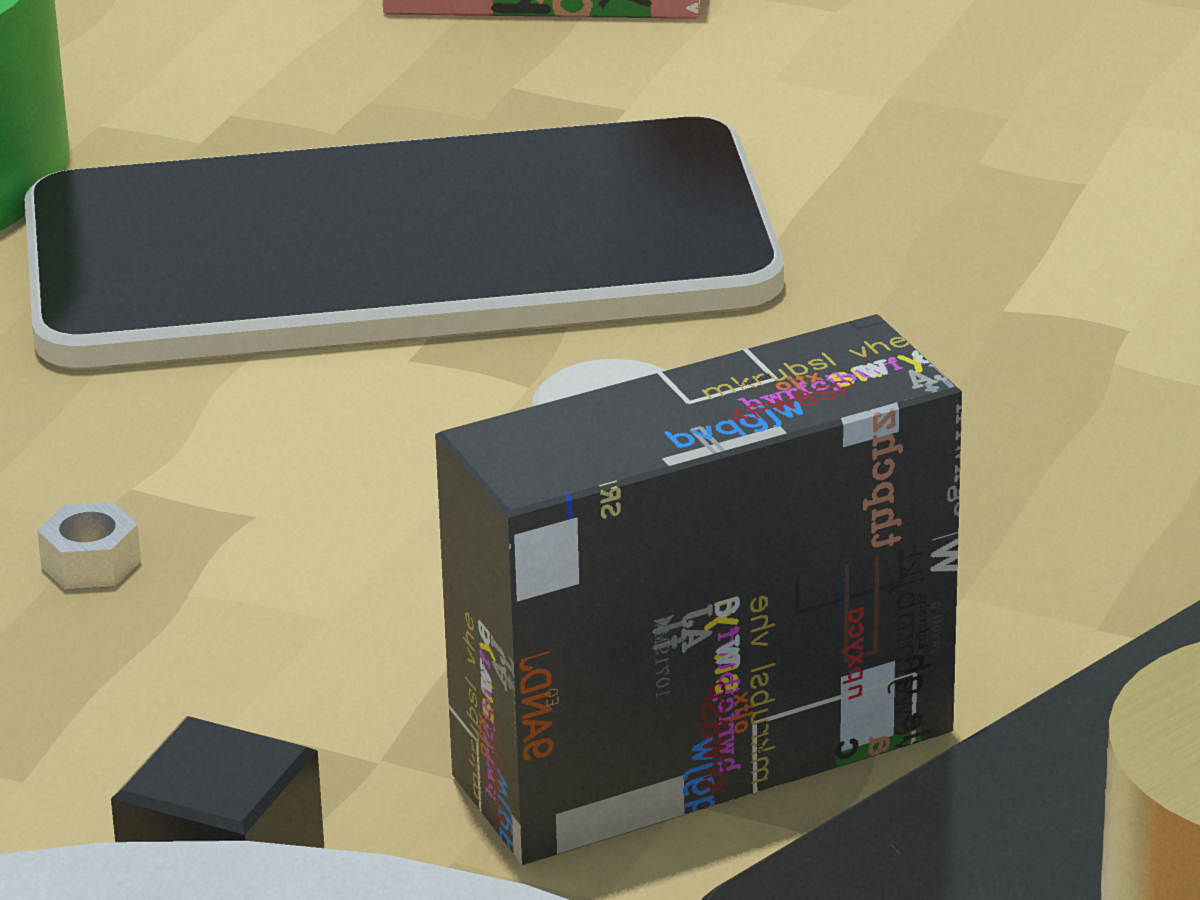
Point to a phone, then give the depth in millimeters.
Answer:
(396, 242), 885 millimeters

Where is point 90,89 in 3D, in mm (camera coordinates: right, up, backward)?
(-114, 81, -964)

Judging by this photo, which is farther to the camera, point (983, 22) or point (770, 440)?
point (983, 22)

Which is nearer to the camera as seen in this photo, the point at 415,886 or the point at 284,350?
the point at 415,886

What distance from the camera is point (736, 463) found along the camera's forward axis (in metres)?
0.70

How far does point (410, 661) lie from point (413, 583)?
2.5cm

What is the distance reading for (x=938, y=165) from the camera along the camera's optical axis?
925mm

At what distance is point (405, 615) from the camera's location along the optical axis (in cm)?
78.3

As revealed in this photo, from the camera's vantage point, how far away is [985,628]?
30.54 inches

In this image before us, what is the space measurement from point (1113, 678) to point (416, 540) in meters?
0.14

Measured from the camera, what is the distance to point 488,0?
988 millimetres

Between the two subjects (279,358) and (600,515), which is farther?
(279,358)

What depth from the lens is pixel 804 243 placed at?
35.32 inches

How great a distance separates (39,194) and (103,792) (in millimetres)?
203

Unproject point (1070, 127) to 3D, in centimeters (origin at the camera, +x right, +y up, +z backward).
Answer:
(10.3, 7.0, -93.8)

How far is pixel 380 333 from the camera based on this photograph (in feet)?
2.83

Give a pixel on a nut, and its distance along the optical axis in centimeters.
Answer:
[89, 545], 79.0 centimeters

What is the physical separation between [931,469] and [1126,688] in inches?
14.07

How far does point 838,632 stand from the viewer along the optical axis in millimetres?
725
